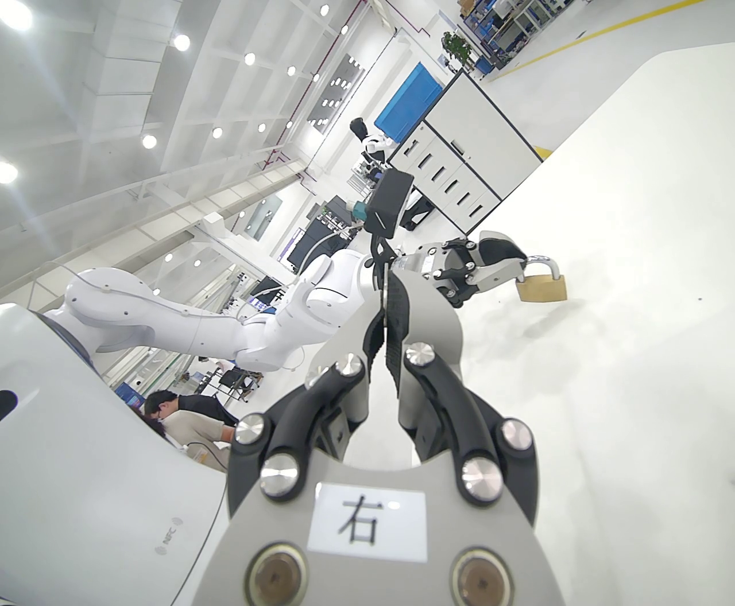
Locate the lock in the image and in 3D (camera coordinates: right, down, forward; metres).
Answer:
(541, 287), at (0.177, 0.002, 0.277)

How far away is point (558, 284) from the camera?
0.269 m

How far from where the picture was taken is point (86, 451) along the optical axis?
0.269 meters

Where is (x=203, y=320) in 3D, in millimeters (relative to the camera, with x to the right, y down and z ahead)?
(-316, 65, 509)

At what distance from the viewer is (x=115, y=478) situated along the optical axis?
10.96 inches

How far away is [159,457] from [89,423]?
0.098 meters

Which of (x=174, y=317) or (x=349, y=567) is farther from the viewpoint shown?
(x=174, y=317)

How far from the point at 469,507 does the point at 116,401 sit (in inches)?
18.76

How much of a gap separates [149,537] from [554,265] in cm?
52.6

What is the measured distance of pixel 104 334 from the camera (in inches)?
16.54

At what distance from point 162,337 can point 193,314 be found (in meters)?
0.064

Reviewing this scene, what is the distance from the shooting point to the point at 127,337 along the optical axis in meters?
0.444

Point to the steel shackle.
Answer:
(546, 261)

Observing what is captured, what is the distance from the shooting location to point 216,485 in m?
0.364

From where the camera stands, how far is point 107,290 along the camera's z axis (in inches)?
16.42

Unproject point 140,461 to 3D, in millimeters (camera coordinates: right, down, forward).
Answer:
(-287, 220, 312)

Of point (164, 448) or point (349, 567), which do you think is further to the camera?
point (164, 448)

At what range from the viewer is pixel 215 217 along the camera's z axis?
557.8 centimetres
